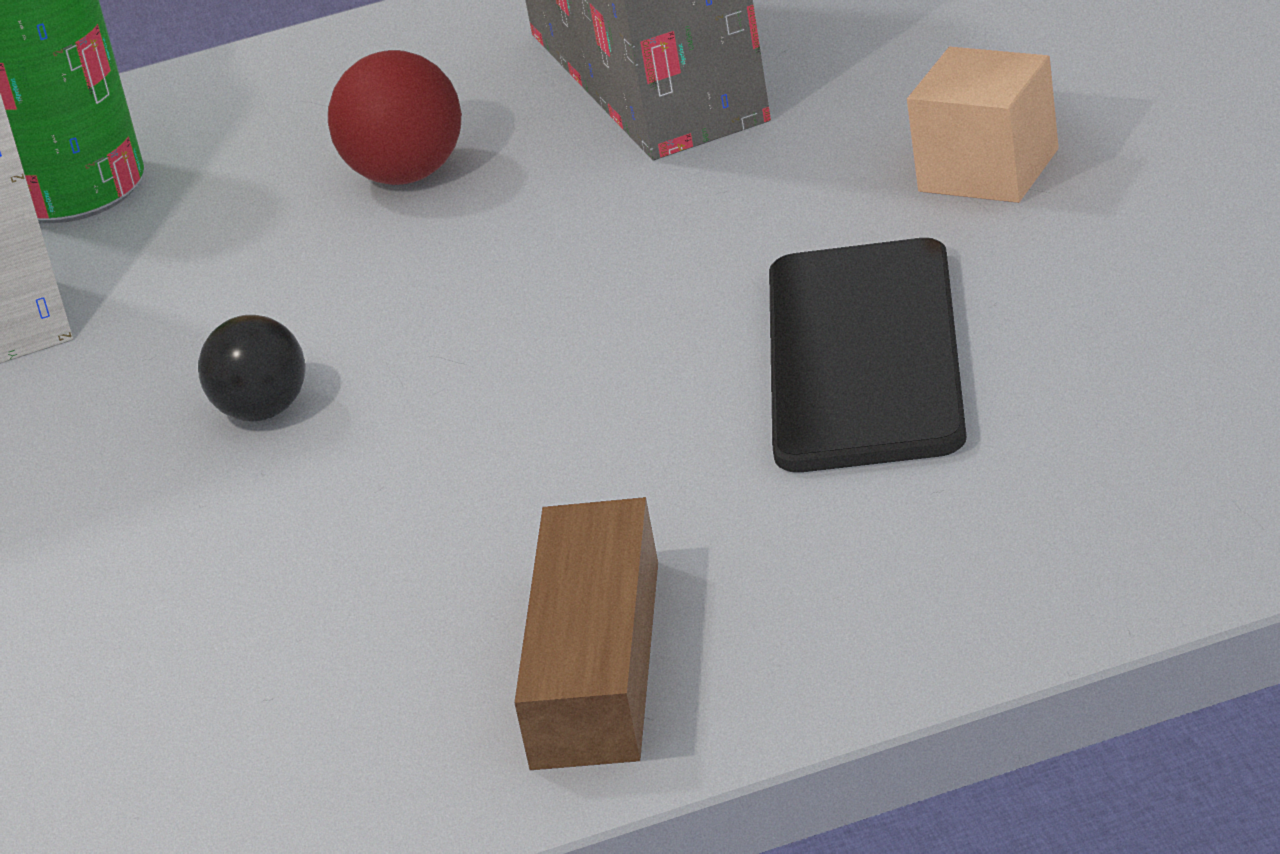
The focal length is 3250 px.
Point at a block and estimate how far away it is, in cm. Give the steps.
Position in the image: (588, 635)
Opposite edges: (525, 628), (650, 639)
Apparent span = √((650 − 525)² + (639 − 628)²) = 125 px
Actual span ≈ 4.5 cm
Depth = focal length × actual span / apparent span = 3250 × 4.5 / 125 = 117.0 cm
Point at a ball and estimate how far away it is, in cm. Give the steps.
Position in the image: (251, 367)
Opposite edges: (214, 330), (289, 405)
Apparent span = √((289 − 214)² + (405 − 330)²) = 106 px
Actual span ≈ 4.2 cm
Depth = focal length × actual span / apparent span = 3250 × 4.2 / 106 = 128.8 cm
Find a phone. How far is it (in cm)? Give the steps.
Position in the image: (864, 356)
Opposite edges: (771, 364), (956, 344)
Apparent span = √((956 − 771)² + (364 − 344)²) = 186 px
Actual span ≈ 7.2 cm
Depth = focal length × actual span / apparent span = 3250 × 7.2 / 186 = 125.8 cm
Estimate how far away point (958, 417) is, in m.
1.219
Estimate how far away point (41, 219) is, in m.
1.473
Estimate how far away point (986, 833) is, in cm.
224.1
